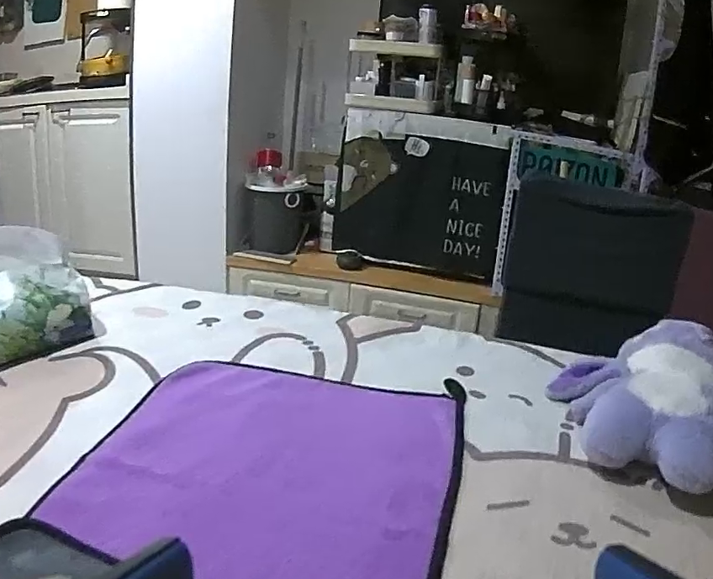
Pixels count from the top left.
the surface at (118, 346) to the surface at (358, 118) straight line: 1.74 m
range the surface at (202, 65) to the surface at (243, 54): 0.16 m
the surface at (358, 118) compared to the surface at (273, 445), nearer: the surface at (273, 445)
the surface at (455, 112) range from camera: 2.16 m
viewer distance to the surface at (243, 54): 2.23 m
